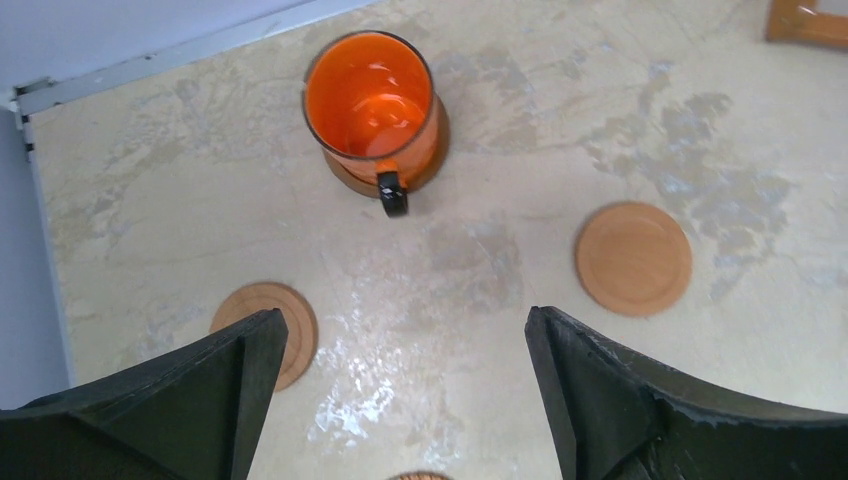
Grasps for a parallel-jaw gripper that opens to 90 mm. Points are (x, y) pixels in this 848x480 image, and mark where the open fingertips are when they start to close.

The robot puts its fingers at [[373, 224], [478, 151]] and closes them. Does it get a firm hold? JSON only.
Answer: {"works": false, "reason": "off_balance"}

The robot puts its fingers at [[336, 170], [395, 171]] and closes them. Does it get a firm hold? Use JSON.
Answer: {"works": false, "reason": "finger_hits_object"}

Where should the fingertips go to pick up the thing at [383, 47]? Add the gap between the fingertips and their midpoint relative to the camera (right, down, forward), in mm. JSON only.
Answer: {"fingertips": [[350, 182], [447, 98]], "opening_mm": 90, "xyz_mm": [-22, -73, 301]}

